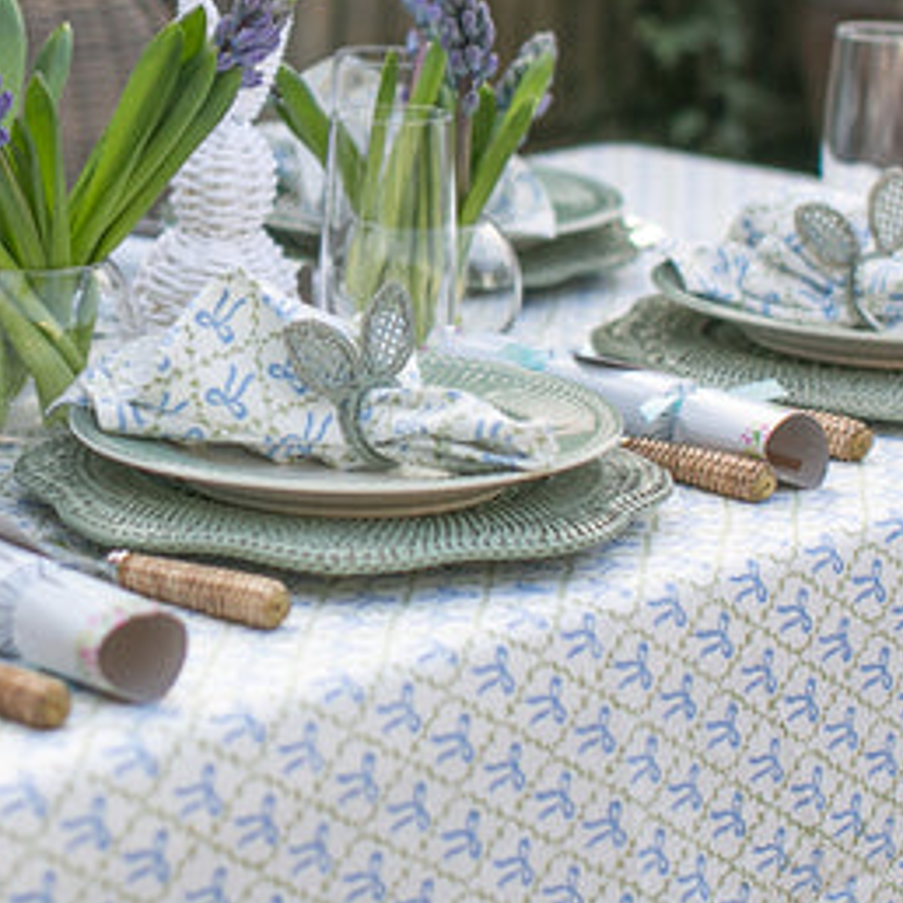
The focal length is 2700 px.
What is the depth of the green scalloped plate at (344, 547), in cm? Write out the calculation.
Edge pixels: (13, 480), (662, 501)
Physical span ≈ 29.6 cm
Span in pixels = √((662 - 13)² + (501 - 480)²) = 649 px
Distance = focal length · physical span / span in pixels = 2700 · 29.6 / 649 = 123.1 cm
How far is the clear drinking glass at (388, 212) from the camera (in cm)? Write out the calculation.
Edge pixels: (374, 50), (354, 321)
Physical span ≈ 13.9 cm
Span in pixels = √((374 - 354)² + (321 - 50)²) = 272 px
Distance = focal length · physical span / span in pixels = 2700 · 13.9 / 272 = 138.0 cm
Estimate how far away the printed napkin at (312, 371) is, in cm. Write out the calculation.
Edge pixels: (71, 388), (558, 445)
Physical span ≈ 23.2 cm
Span in pixels = √((558 - 71)² + (445 - 388)²) = 490 px
Distance = focal length · physical span / span in pixels = 2700 · 23.2 / 490 = 127.8 cm
